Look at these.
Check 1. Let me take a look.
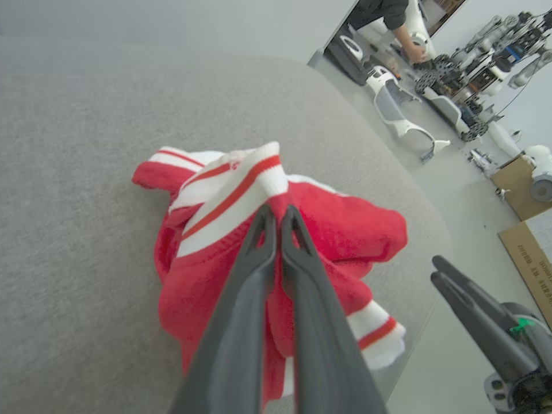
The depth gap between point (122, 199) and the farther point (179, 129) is 6.7 cm.
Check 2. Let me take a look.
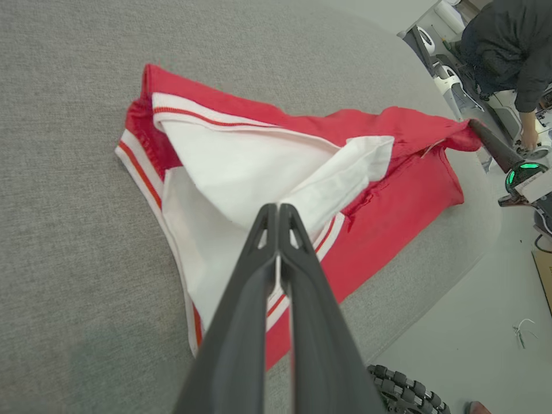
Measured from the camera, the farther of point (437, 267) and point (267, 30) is point (437, 267).
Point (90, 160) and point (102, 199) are 2.6 cm apart.
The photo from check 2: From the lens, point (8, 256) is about 13.2 cm away.
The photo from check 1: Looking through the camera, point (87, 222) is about 18.8 cm away.
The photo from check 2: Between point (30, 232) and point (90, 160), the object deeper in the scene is point (90, 160).
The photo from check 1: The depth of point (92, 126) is 22.9 cm.
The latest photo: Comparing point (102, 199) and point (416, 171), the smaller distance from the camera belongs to point (102, 199).
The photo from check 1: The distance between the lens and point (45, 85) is 22.9 cm.
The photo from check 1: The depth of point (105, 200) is 20.2 cm.
